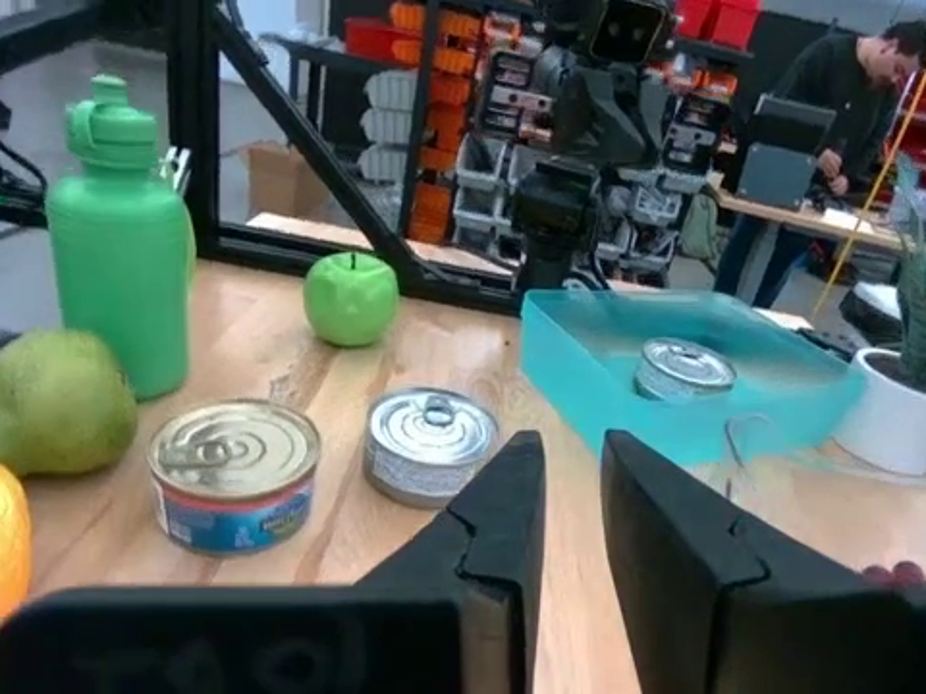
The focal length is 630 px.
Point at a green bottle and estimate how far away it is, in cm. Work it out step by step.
Location: (116, 213)
Edges: (96, 78), (145, 398)
Apparent span = √((145 − 96)² + (398 − 78)²) = 324 px
Actual span ≈ 19.4 cm
Depth = focal length × actual span / apparent span = 630 × 19.4 / 324 = 37.7 cm
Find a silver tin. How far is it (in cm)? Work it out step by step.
Location: (683, 373)
Edges: (639, 363), (733, 382)
Apparent span = √((733 − 639)² + (382 − 363)²) = 96 px
Actual span ≈ 8.2 cm
Depth = focal length × actual span / apparent span = 630 × 8.2 / 96 = 53.8 cm
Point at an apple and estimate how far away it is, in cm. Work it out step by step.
Location: (354, 280)
Edges: (305, 299), (398, 299)
Apparent span = 398 − 305 = 93 px
Actual span ≈ 7.5 cm
Depth = focal length × actual span / apparent span = 630 × 7.5 / 93 = 50.8 cm
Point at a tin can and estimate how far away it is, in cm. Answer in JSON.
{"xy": [232, 453], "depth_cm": 32.4}
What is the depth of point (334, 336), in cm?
51.7
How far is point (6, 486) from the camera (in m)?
0.267
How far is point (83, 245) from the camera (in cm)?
35.8
